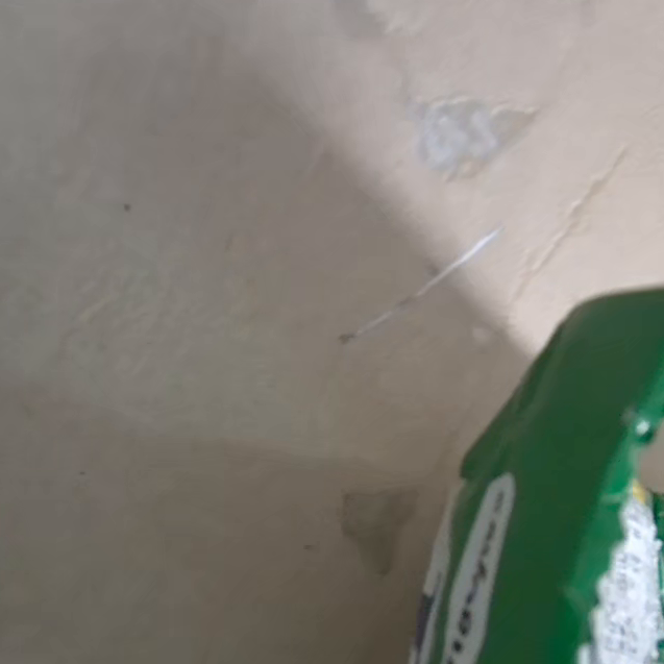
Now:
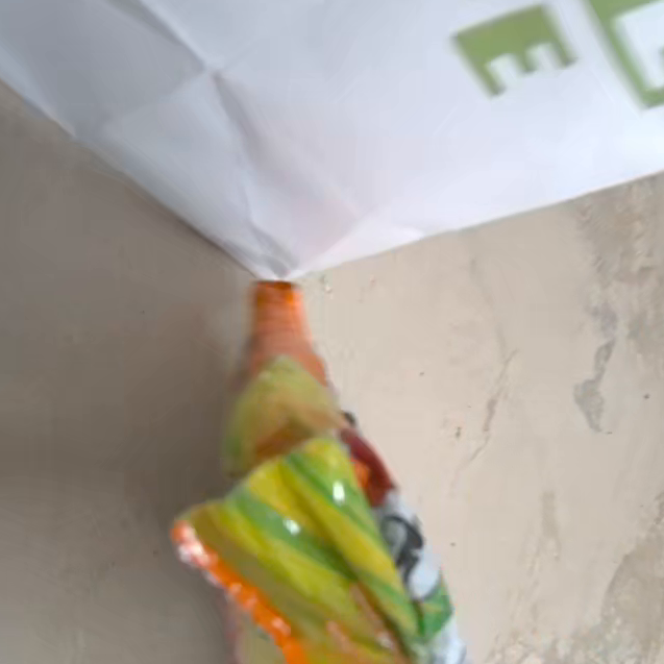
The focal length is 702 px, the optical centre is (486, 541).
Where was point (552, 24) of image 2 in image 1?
out of view
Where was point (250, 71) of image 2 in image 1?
out of view
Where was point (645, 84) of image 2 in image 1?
out of view
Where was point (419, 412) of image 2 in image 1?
out of view
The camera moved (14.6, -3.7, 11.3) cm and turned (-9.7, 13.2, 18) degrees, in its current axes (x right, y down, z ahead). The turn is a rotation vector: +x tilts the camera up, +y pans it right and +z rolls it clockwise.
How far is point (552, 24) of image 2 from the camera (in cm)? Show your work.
Match in image 1: out of view, so can't triangulate
Depth ~ 9.5 cm
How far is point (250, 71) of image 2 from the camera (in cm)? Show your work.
Match in image 1: out of view, so can't triangulate
Depth ~ 11.4 cm
